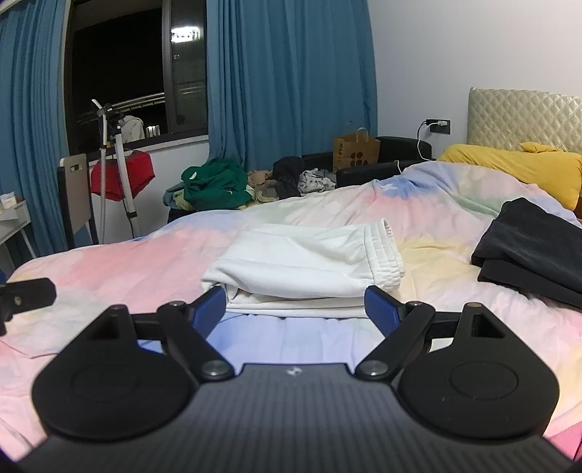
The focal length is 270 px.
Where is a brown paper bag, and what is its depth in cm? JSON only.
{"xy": [357, 149], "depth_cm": 160.6}
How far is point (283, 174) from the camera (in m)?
1.444
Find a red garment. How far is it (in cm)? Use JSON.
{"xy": [140, 170], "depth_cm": 128.4}
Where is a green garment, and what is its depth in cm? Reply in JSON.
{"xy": [215, 186], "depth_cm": 137.9}
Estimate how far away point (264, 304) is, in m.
0.368
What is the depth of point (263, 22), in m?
1.384
